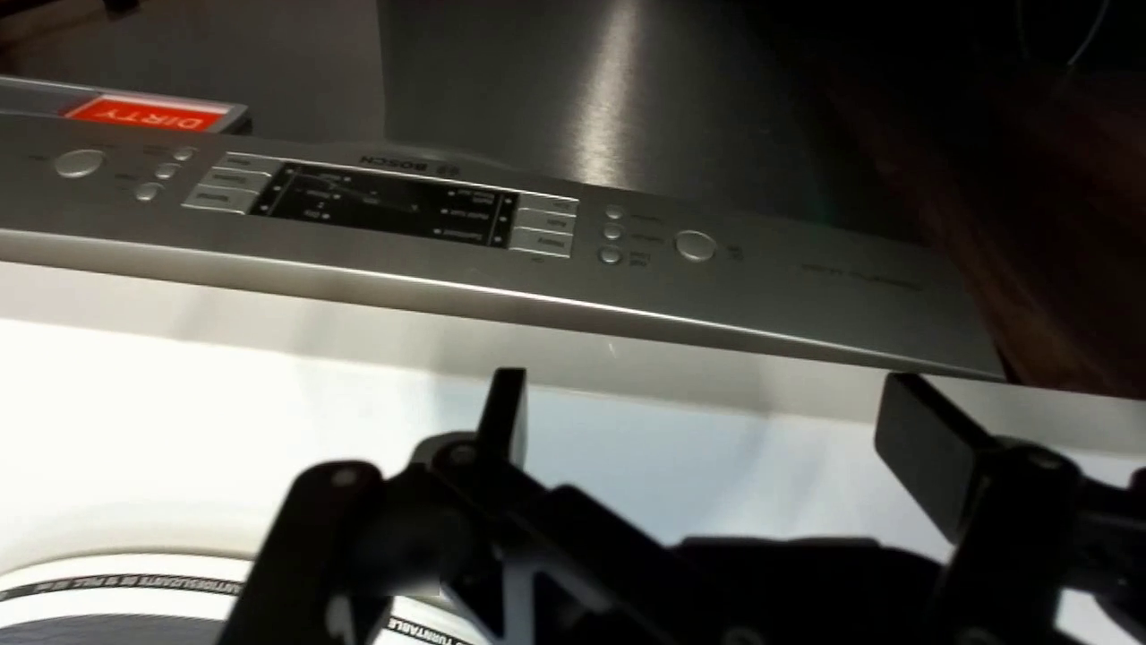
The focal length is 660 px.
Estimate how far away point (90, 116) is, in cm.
36.2
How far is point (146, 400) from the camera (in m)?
0.276
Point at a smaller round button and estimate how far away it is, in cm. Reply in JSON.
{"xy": [611, 253], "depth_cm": 30.8}
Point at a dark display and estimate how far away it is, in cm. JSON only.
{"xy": [316, 193], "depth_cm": 31.4}
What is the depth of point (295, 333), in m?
0.264
